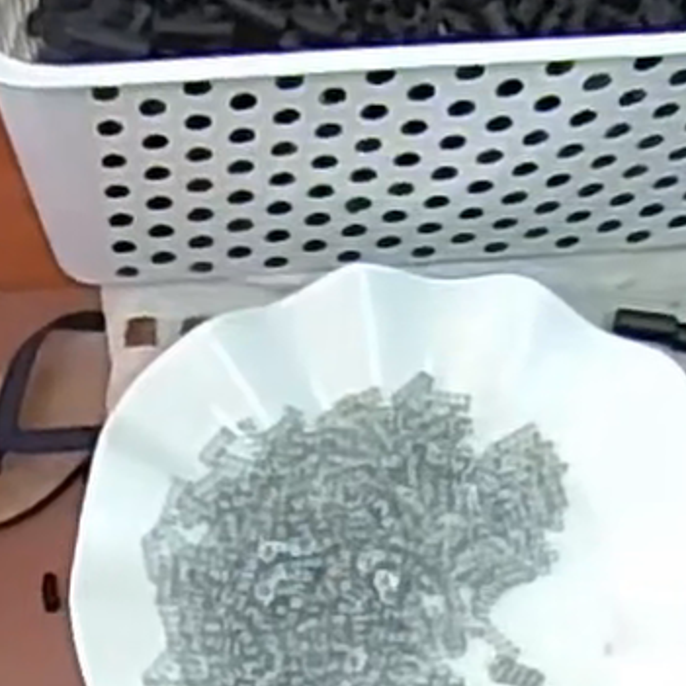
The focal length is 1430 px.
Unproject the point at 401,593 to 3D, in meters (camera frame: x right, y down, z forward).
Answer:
(0.016, 0.068, 0.390)

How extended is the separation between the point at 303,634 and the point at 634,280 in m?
0.16

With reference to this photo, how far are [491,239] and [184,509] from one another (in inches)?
4.93

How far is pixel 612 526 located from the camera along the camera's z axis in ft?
1.33

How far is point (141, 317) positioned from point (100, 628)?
108 mm

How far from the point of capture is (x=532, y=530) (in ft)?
1.33

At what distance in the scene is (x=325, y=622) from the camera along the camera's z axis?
38.2 centimetres

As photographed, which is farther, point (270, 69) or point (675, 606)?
point (675, 606)

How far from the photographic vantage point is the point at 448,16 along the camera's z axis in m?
0.42

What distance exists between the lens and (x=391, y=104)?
14.59 inches

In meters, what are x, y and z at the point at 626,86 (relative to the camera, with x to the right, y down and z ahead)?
(0.072, -0.065, 0.374)

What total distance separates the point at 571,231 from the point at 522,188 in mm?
35

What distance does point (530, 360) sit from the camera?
0.42 m

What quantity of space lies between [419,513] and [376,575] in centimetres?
2.5

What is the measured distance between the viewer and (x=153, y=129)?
1.208ft

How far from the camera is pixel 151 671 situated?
367 millimetres

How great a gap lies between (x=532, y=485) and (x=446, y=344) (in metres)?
0.05

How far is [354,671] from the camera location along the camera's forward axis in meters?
0.38

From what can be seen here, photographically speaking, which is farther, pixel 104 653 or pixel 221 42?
pixel 221 42

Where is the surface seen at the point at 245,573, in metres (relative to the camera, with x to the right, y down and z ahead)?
(-0.026, 0.062, 0.383)
